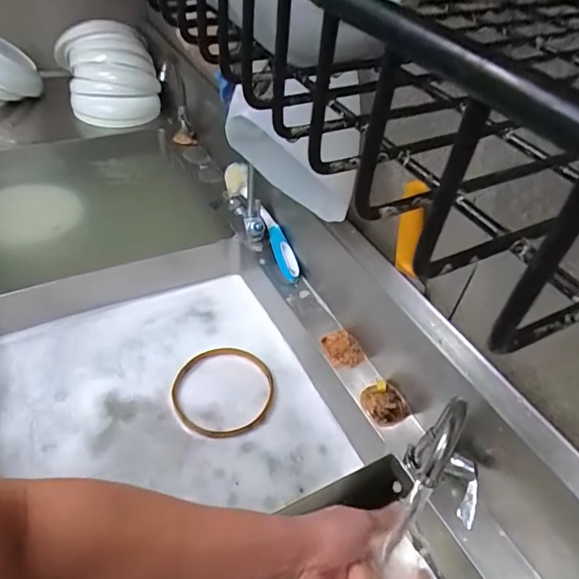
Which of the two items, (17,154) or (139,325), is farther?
(17,154)

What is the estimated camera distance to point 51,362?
2.627 ft

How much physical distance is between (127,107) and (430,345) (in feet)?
3.638

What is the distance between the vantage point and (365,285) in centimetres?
81.5

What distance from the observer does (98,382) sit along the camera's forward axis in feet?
2.552

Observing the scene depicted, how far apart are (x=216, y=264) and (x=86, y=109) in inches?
27.42

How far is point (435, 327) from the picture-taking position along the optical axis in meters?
0.592

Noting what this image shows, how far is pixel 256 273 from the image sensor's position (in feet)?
3.190

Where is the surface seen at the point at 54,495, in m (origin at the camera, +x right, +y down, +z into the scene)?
(-0.170, 0.149, 0.334)

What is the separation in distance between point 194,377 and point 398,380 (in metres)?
0.347

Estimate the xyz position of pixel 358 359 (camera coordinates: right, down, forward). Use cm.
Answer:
(11.0, 11.1, 73.2)

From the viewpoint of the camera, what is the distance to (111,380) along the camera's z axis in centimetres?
78.2

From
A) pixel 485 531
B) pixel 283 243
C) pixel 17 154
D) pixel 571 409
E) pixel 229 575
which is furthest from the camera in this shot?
pixel 17 154

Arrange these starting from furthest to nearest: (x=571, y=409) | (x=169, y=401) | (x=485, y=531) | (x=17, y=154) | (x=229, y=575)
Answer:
(x=17, y=154)
(x=169, y=401)
(x=485, y=531)
(x=571, y=409)
(x=229, y=575)

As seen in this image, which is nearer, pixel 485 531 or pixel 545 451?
pixel 545 451

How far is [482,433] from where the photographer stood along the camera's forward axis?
1.857ft

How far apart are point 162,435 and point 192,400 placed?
0.079 meters

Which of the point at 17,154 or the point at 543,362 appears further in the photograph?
the point at 17,154

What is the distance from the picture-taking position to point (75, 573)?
1.059 ft

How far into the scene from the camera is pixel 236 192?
36.34 inches

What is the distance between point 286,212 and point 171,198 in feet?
1.511

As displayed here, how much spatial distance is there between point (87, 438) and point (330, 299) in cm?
46.5

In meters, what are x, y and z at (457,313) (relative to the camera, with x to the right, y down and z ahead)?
(0.213, 0.031, 0.584)
